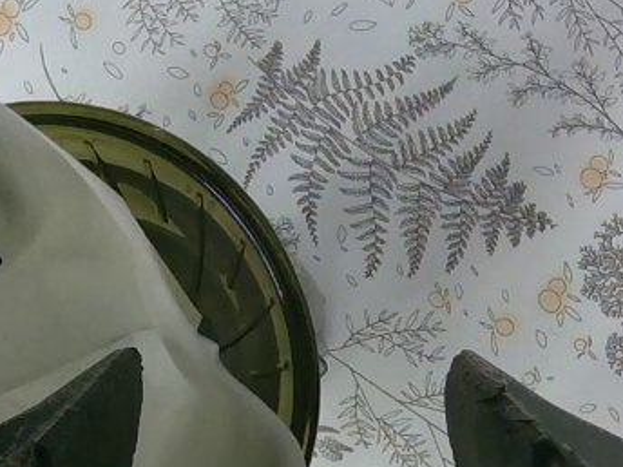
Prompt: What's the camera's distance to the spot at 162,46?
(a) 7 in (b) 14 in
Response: (b) 14 in

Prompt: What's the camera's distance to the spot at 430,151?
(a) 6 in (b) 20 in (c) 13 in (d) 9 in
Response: (c) 13 in

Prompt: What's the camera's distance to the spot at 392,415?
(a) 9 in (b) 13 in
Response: (b) 13 in

